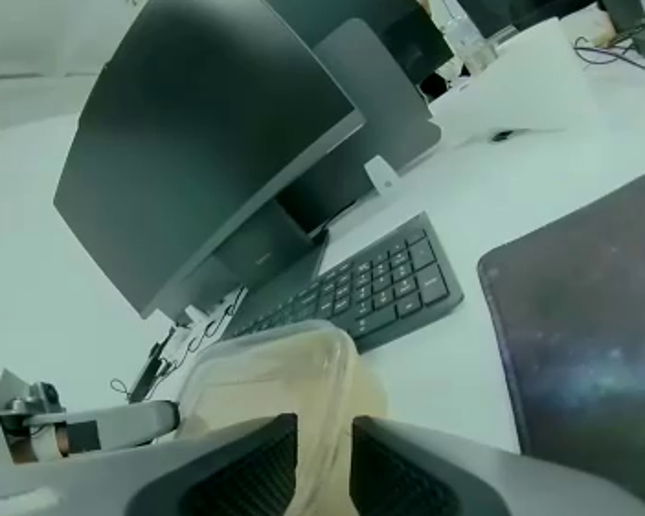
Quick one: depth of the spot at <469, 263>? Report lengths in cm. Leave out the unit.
18.2
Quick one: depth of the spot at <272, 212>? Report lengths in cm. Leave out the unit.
42.6
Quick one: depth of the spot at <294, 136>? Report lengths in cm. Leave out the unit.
29.3
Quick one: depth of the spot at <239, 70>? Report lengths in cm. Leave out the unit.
27.4
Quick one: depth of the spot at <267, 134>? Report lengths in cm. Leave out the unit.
29.8
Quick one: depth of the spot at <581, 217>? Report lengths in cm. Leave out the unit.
13.2
